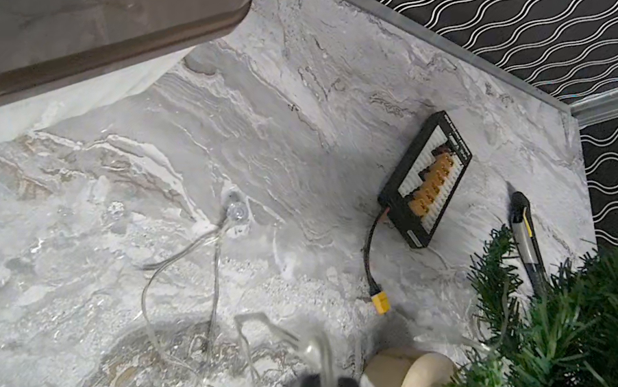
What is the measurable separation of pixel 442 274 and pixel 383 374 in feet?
0.470

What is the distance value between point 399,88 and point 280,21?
0.521ft

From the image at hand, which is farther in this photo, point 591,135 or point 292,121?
point 591,135

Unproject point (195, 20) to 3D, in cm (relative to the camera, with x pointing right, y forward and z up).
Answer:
(-5.0, 20.2, 7.2)

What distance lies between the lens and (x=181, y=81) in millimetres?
359

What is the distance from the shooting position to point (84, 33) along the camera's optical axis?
162 mm

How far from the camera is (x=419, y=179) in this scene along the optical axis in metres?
0.478

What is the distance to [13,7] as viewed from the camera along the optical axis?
12.8 cm

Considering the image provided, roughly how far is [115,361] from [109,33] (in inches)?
8.28

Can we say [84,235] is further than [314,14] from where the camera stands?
No

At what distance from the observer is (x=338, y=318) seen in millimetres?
413

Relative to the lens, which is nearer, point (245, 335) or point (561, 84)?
point (245, 335)

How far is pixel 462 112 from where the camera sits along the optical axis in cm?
57.4

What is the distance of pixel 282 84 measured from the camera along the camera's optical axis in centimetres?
41.4

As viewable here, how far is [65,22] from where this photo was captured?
0.487 feet

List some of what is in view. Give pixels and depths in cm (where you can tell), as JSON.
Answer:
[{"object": "string lights", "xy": [235, 209]}, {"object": "black connector board", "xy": [429, 186], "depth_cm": 47.3}]

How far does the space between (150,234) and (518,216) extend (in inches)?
18.71

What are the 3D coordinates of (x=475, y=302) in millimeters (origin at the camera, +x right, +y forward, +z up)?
(192, 528, -114)
